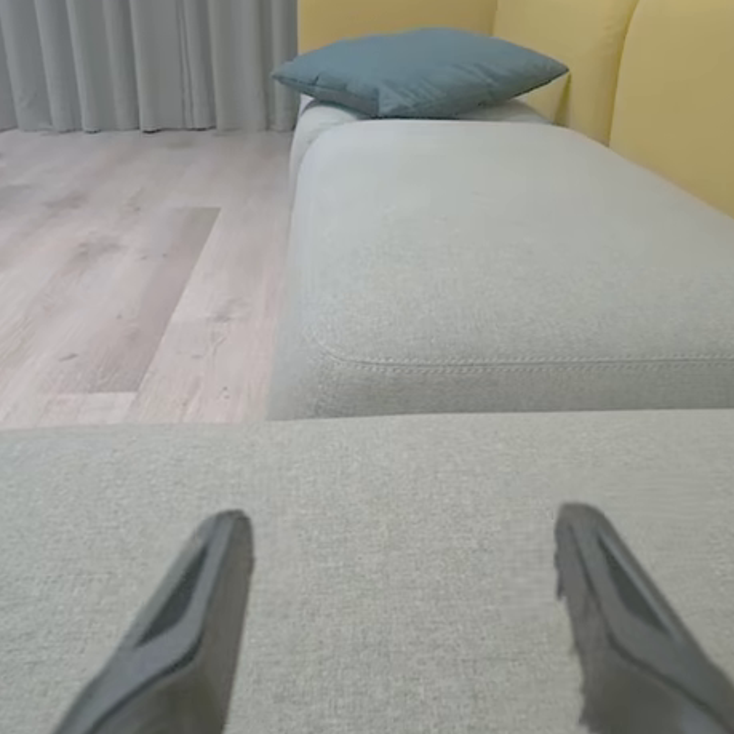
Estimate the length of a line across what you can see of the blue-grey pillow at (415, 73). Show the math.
Physical span ≈ 64.4 cm
Opposite edges: (275, 73), (566, 73)
Span in pixels = 566 - 275 = 291 px
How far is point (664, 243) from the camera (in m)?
0.79
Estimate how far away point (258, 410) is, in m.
1.24
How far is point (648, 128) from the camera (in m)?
1.35
